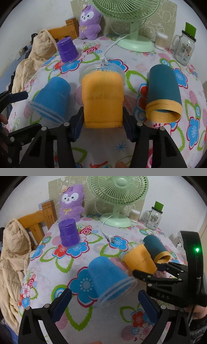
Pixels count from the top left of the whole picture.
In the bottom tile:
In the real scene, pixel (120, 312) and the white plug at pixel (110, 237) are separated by 22.1cm, point to point.
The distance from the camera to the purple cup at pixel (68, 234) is 19.8cm.
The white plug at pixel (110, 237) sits 25.1cm from the camera.
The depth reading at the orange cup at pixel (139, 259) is 15.8cm.
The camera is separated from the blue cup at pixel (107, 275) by 12.0cm.
